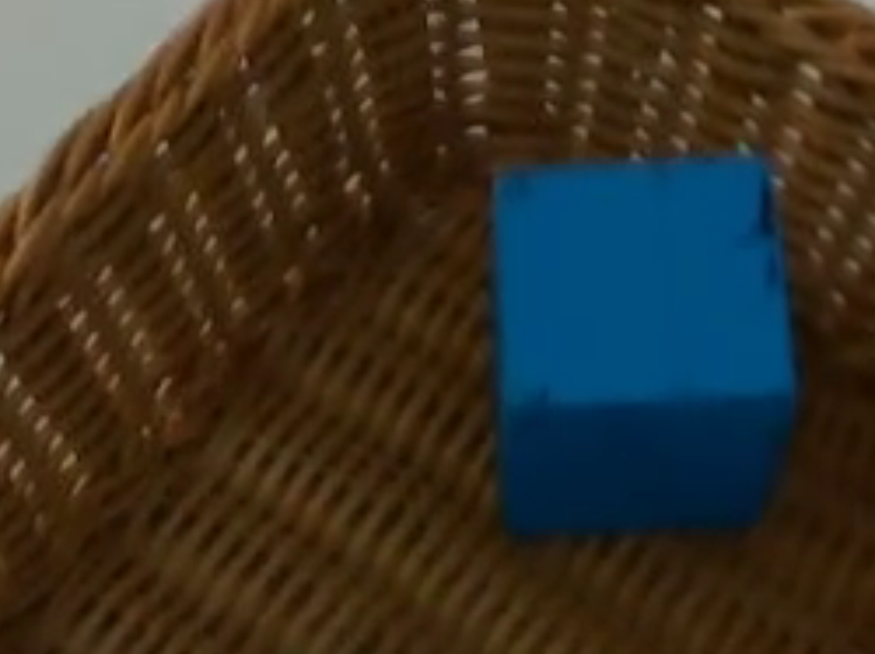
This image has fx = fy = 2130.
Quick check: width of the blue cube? Approximately 4.9 cm.
